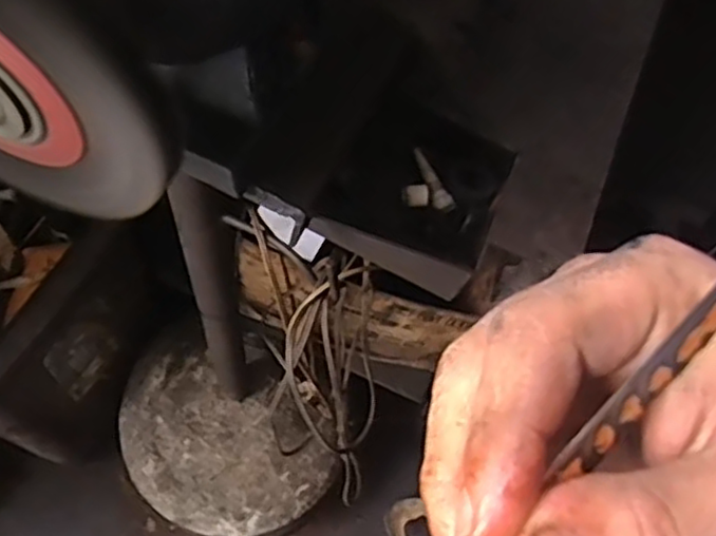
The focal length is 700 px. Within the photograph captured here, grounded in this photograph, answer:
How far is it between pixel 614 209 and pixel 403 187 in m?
1.446

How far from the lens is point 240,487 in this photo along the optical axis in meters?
1.118

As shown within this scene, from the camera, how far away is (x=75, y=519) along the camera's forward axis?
4.239 feet

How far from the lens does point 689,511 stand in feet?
0.484

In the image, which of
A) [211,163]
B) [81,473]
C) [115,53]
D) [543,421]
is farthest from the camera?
[81,473]

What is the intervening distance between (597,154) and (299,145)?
1.472 ft

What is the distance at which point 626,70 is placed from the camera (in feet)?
2.555

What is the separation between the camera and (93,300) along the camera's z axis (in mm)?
1035

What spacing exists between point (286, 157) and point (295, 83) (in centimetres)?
4.4

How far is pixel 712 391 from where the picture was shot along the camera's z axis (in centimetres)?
16.0

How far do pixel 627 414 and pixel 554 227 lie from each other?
0.577 meters

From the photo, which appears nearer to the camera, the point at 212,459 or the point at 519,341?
the point at 519,341

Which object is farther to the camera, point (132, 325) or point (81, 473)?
point (81, 473)

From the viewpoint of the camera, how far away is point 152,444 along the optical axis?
113.6 cm

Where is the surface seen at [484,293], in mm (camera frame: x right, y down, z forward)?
(180, 35, 1024)

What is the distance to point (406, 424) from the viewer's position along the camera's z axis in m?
1.187

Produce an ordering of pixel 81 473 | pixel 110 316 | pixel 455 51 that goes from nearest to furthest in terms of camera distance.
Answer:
pixel 455 51
pixel 110 316
pixel 81 473

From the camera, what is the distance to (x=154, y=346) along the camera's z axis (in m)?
1.245

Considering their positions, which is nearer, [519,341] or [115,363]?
[519,341]

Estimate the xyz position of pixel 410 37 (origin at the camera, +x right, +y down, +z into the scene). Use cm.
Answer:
(3.2, -14.3, 42.6)

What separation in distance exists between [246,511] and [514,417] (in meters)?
1.062

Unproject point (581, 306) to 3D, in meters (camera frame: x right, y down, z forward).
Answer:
(0.047, 0.008, 0.150)

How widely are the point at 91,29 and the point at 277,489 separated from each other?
3.379 feet
